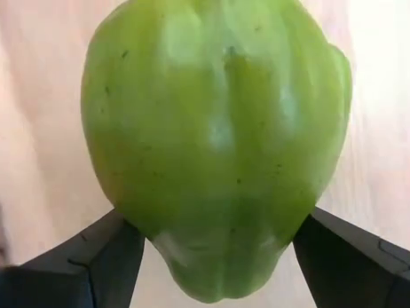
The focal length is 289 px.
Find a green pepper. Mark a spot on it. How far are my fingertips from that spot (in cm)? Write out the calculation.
Where the fingertips would meet: at (224, 210), depth ≈ 10.9 cm
Green pepper: at (216, 143), depth ≈ 6.3 cm
Forward = object depth - fingertip depth = 6.3 - 10.9 = -4.6 cm
Right of the fingertips ≈ -0.6 cm
Down from the fingertips ≈ -2.2 cm
Straight-line distance = sqrt(forward^2 + right^2 + down^2) = sqrt((-4.6)^2 + (-0.6)^2 + (-2.2)^2) = 5.1 cm
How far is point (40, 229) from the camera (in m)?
0.184
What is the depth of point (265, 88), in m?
0.060
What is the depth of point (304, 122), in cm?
6.5
